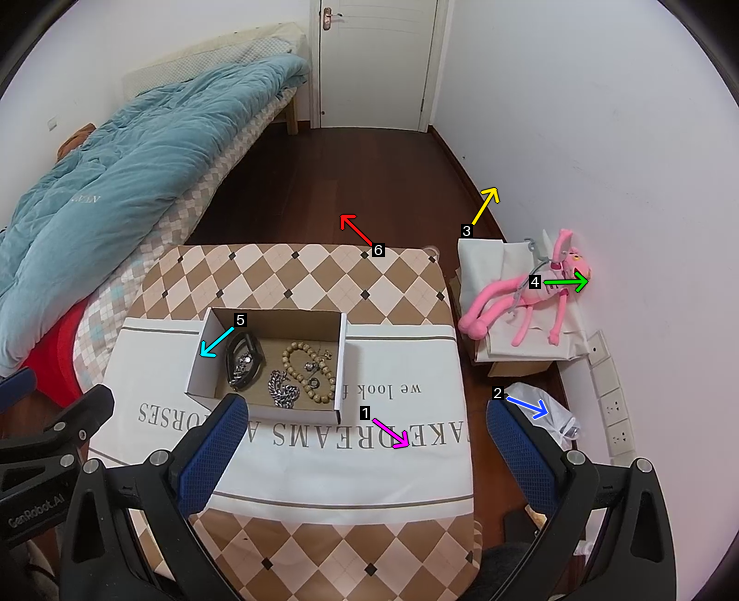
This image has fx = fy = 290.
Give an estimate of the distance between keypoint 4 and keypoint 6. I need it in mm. 1030 millimetres
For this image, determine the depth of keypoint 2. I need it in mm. 625 millimetres
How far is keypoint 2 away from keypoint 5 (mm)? 779 millimetres
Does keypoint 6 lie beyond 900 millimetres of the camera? Yep
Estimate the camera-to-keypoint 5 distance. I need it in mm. 306 millimetres
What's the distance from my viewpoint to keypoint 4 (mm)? 648 millimetres
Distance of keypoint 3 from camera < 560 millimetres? Nope
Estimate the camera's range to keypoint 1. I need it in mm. 320 millimetres
